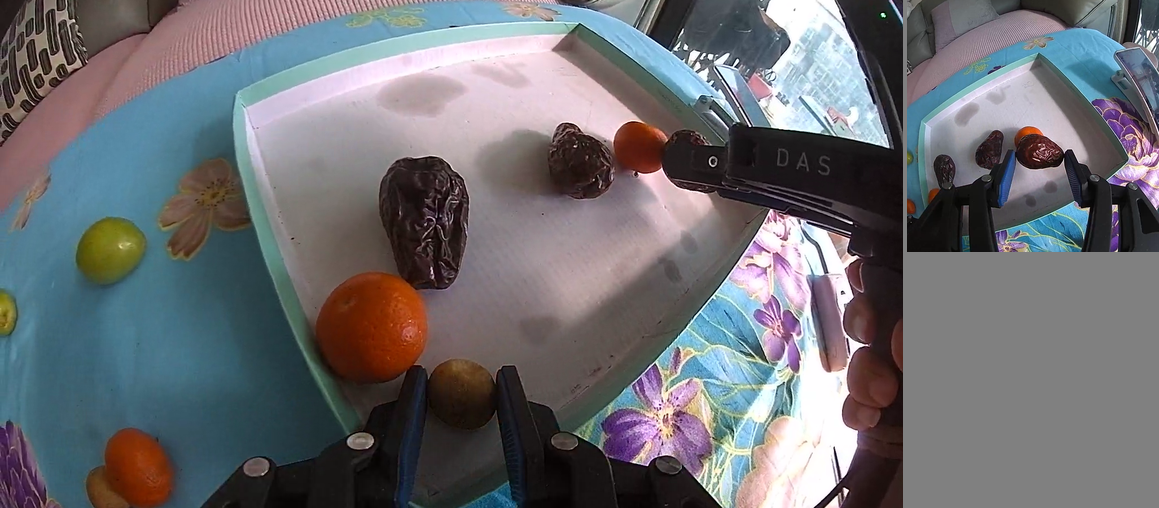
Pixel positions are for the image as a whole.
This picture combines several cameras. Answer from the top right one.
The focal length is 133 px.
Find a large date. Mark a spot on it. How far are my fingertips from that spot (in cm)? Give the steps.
Where the fingertips would meet: pixel (1039, 155), depth ≈ 12.9 cm
Large date: pixel (1039, 154), depth ≈ 11.3 cm
Forward = object depth − fingertip depth = 11.3 − 12.9 = -1.6 cm
Right of the fingertips ≈ 0.0 cm
Down from the fingertips ≈ -0.5 cm
Total distance = √(forward² + right² + down²) = √((-1.6)² + 0.0² + (-0.5)²) = 1.7 cm
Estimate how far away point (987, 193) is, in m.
0.07
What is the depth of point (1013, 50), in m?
0.31
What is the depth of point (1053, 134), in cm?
17.9
